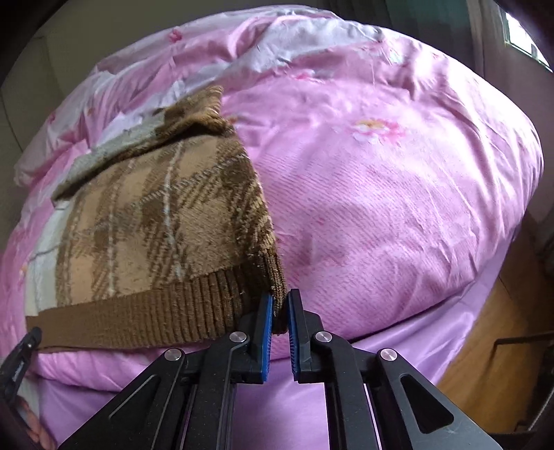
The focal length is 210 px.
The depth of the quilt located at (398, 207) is 14.4 cm.
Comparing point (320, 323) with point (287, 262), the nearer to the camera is point (320, 323).
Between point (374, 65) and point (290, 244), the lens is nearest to point (290, 244).
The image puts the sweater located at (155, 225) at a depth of 15.6 cm.
